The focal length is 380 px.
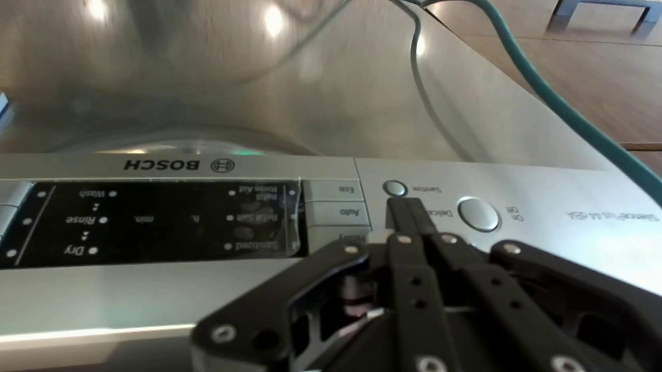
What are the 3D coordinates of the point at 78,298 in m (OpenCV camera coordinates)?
(-0.092, 0.040, 0.137)

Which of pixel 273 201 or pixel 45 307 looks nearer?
pixel 45 307

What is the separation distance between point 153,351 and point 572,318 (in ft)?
0.442

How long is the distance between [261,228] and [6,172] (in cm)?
12.0

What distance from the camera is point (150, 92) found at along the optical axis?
11.99 inches

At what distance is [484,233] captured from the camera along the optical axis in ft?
0.595

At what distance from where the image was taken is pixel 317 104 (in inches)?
12.71

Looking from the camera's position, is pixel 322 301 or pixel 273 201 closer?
pixel 322 301

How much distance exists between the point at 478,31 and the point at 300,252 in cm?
48.7

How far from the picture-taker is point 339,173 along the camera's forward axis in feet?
0.646

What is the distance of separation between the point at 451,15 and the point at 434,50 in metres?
0.182

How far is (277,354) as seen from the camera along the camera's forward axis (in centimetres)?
8.6

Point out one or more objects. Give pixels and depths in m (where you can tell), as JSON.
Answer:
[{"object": "Sanitize button", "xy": [396, 188], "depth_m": 0.194}, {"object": "Eco key", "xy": [331, 190], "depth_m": 0.187}, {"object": "Auto key", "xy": [331, 213], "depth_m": 0.177}, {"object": "top control strip", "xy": [154, 294], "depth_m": 0.141}, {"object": "dark display", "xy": [165, 222], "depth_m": 0.164}, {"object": "Heavy key", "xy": [326, 237]}]

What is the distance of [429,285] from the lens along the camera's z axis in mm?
96

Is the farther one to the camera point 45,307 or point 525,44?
point 525,44

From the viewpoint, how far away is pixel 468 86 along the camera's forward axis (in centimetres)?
37.1

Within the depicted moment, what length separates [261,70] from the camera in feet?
1.190

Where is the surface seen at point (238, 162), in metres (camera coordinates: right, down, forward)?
(-0.049, -0.012, 0.195)
